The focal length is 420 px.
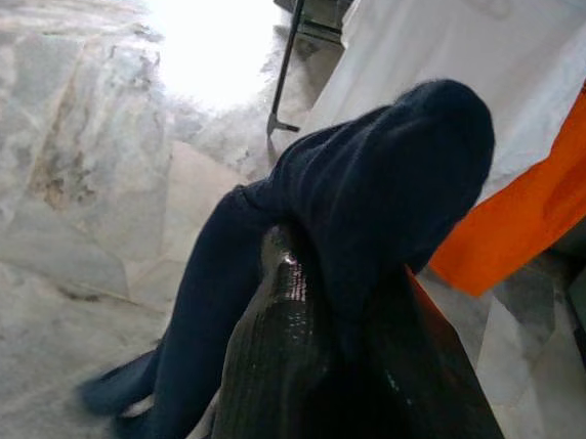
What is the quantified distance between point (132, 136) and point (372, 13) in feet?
2.20

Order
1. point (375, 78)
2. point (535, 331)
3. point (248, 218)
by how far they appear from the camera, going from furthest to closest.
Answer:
point (535, 331)
point (375, 78)
point (248, 218)

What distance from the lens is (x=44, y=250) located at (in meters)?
0.84

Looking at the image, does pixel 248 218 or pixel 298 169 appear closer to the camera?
pixel 298 169

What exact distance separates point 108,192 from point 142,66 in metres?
0.52

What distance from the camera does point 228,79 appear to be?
1.32 m

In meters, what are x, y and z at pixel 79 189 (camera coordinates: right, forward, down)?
(-0.478, 0.935, -0.067)

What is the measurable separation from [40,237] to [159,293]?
270mm

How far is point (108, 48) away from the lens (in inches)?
50.36

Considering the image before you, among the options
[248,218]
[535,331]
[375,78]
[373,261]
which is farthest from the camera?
[535,331]

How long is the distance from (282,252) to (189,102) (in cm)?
122.0

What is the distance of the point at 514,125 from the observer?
54.5 centimetres

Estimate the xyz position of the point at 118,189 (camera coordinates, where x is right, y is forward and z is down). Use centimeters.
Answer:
(-40.1, 95.8, -6.8)

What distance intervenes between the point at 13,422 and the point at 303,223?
792 mm

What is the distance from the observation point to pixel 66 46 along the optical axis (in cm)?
124.0

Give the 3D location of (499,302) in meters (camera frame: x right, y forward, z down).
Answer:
(0.510, 1.018, 0.205)

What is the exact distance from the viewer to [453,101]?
6.3cm

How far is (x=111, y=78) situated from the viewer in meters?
1.19

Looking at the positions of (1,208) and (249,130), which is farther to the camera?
(249,130)

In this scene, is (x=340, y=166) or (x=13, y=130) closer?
(x=340, y=166)

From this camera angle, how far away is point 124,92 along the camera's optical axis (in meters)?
1.17

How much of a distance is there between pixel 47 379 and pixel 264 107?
0.89 metres

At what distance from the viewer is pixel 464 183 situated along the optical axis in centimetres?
6.4
